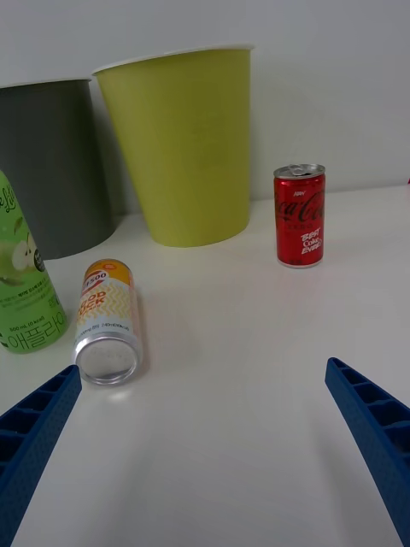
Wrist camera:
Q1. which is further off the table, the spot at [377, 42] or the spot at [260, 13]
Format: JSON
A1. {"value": "spot at [260, 13]"}

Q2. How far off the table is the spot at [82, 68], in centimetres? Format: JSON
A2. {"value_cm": 24.7}

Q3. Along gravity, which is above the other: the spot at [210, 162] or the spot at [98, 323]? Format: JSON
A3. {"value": "spot at [210, 162]"}

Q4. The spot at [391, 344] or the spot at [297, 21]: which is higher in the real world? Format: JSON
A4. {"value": "spot at [297, 21]"}

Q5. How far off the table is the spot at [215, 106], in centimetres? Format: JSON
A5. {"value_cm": 17.3}

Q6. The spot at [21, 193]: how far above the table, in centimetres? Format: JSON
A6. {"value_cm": 10.6}

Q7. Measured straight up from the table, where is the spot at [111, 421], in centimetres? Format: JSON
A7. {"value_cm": 0.0}

